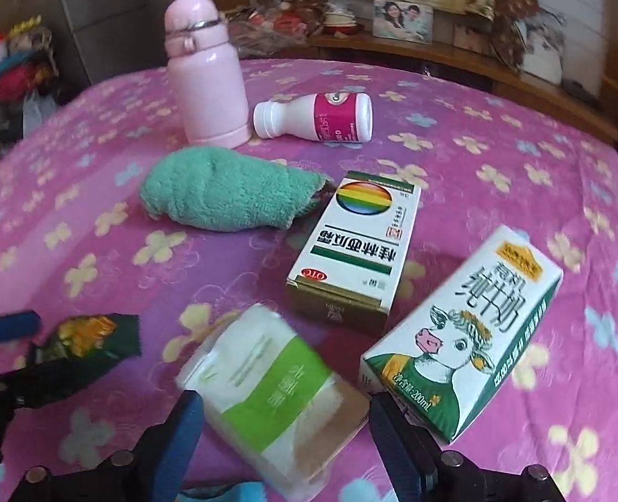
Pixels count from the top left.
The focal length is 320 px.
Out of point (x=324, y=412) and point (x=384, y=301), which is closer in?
point (x=324, y=412)
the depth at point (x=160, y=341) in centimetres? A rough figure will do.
around 16 cm
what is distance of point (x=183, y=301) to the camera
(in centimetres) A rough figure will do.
around 18 cm
